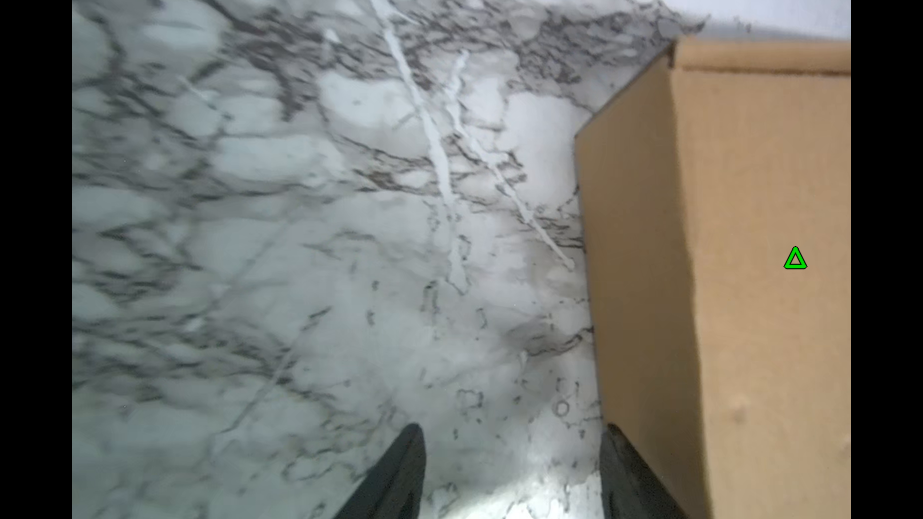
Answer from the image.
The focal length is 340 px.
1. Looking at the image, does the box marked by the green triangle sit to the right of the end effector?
Yes
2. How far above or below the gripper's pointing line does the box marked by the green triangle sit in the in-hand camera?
Up 5.2 centimeters
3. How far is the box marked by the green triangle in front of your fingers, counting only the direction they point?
0.7 centimeters
